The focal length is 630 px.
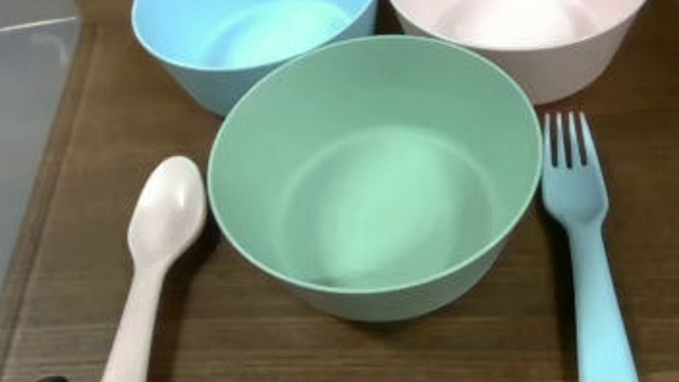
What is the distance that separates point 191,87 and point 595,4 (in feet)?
0.67

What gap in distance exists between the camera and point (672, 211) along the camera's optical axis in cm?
23.9

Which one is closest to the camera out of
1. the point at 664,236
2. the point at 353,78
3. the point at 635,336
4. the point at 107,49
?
the point at 635,336

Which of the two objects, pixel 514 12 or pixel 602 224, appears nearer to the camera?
pixel 602 224

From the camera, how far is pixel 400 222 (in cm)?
25.8

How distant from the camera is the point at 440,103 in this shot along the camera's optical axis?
264mm

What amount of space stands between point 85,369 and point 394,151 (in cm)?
15.1

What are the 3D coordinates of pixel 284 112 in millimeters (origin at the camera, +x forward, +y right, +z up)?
(262, -22, 32)

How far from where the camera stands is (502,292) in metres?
0.23

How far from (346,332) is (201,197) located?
0.293 ft

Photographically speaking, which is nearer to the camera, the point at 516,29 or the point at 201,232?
the point at 201,232

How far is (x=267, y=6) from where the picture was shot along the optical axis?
35.8 cm

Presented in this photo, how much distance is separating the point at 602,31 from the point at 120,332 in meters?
0.22

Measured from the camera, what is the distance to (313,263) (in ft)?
0.83

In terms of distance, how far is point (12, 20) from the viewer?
0.30 m

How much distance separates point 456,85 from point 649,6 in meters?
0.14

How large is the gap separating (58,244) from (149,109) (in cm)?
8.3

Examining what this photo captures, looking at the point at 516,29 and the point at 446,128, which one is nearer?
the point at 446,128

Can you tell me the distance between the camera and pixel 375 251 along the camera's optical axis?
0.826 feet

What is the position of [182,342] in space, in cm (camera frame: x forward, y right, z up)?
(24.3, -5.9, -5.7)

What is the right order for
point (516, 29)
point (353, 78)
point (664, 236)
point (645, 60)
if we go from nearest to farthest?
point (664, 236)
point (353, 78)
point (645, 60)
point (516, 29)

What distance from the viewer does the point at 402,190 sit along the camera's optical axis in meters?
0.27

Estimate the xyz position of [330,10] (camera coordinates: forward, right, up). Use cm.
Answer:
(34.8, -0.4, 10.0)
